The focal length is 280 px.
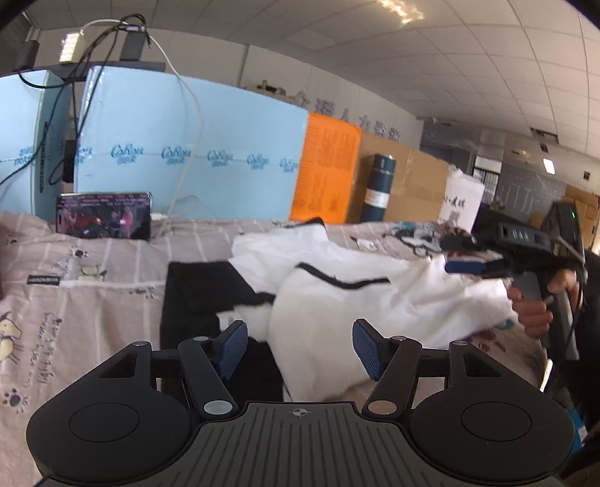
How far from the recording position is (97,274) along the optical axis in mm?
260

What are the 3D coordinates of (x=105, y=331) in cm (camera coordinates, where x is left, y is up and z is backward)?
(16.1, -6.0, -18.4)

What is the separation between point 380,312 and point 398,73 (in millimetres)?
4540

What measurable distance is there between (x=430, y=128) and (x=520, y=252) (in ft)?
22.140

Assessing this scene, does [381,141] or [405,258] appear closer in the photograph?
[405,258]

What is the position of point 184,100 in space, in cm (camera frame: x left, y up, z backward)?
(19.4, 26.3, -38.4)

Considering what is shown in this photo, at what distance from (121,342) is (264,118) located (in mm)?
480

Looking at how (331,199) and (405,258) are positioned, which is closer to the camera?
(405,258)

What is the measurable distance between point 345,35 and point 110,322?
3.830 m

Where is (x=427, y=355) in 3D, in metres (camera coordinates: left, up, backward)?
(-0.045, -0.035, -0.089)

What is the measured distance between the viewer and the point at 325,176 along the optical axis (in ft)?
2.373

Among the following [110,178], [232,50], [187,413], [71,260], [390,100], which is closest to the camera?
[187,413]

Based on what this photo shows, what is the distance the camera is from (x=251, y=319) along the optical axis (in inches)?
9.89

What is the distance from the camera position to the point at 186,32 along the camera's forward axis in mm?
2789

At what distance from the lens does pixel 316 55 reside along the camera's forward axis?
3.504 metres

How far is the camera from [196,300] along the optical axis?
24.9cm

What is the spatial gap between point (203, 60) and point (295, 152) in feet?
12.949

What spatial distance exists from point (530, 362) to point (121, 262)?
519 millimetres

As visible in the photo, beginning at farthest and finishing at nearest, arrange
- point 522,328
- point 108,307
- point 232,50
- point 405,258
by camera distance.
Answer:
1. point 232,50
2. point 405,258
3. point 522,328
4. point 108,307

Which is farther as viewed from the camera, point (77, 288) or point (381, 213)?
point (381, 213)

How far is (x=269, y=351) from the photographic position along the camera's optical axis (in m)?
0.207

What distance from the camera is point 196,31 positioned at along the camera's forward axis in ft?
9.219

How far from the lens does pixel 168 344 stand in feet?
0.615
